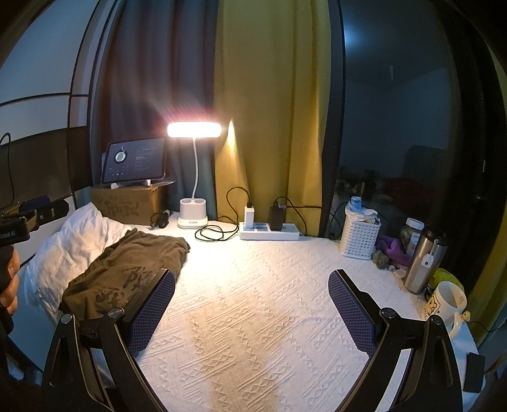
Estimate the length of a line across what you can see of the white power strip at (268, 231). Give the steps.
True size ≈ 18.7 cm
Edges: (239, 231), (299, 231)
Size in the image = 299 - 239 = 60 px
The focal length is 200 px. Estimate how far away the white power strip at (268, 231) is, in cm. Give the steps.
Depth = focal length × true size / size in the image = 200 × 18.7 / 60 = 62.3 cm
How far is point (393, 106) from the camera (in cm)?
45.1
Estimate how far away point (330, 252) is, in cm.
53.7
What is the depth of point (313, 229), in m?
0.616
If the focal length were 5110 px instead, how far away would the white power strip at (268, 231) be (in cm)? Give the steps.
Depth = focal length × true size / size in the image = 5110 × 18.7 / 60 = 1592.6 cm
